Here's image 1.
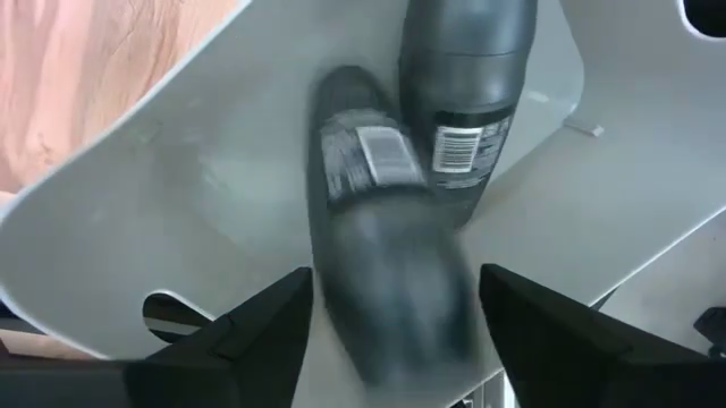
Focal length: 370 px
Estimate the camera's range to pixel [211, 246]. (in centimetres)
16.1 centimeters

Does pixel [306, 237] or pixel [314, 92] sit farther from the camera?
pixel [306, 237]

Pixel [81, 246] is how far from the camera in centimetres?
9.7 centimeters

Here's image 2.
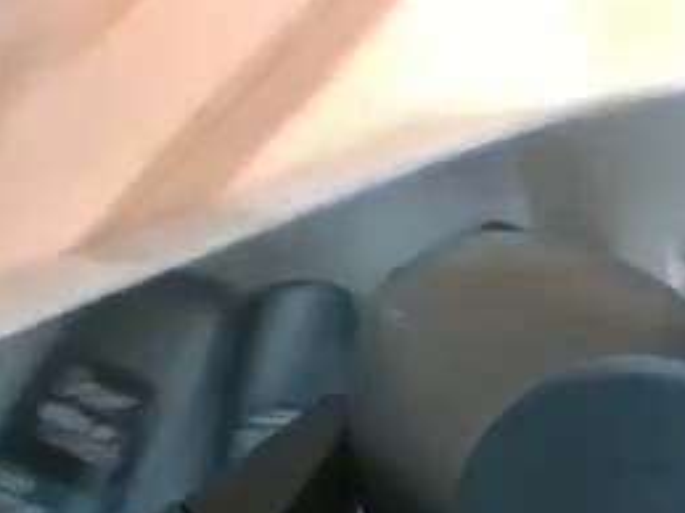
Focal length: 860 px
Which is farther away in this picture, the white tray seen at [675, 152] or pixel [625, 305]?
the white tray seen at [675, 152]

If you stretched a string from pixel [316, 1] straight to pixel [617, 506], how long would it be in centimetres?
15.4 centimeters

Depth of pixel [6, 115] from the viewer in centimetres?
17.7 centimeters

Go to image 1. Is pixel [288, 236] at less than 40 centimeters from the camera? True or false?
true

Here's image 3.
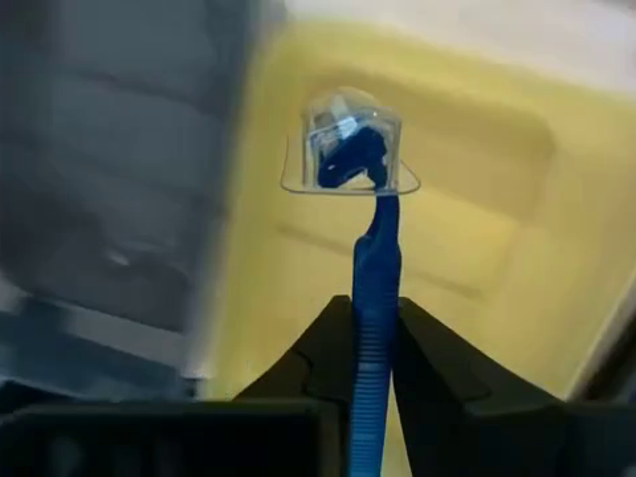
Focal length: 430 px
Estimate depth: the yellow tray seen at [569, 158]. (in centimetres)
18.1 centimeters

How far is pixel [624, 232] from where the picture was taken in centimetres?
19.0 centimeters

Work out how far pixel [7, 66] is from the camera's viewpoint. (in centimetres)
19.2 centimeters

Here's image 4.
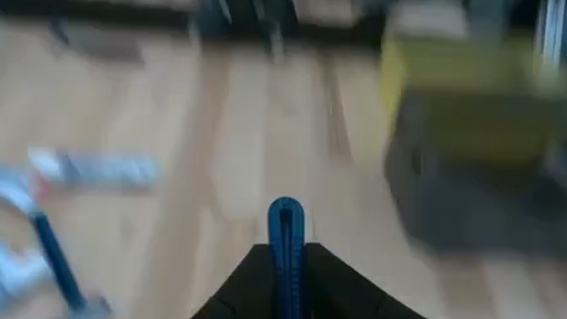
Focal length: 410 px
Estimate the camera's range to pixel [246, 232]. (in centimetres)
32.4 centimeters

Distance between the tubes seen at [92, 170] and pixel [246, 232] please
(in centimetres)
13.9 centimeters

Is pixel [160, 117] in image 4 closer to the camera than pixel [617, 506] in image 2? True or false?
false

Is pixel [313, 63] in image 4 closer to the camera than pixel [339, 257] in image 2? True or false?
false

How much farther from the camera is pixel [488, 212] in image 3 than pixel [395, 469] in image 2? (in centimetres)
11.2 centimeters

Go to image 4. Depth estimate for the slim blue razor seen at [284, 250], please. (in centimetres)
10.1 centimeters

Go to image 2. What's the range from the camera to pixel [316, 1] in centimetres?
19.7 centimeters

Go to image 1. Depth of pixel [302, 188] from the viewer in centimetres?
17.2 centimeters

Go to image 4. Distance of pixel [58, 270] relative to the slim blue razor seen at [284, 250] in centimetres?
23.1 centimeters

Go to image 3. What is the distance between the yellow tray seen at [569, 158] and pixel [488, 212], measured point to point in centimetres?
4.0 centimeters

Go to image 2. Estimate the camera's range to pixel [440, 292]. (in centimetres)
9.2 centimeters

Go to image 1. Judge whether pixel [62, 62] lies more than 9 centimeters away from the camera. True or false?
true

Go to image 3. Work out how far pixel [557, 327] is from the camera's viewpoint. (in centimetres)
21.0 centimeters

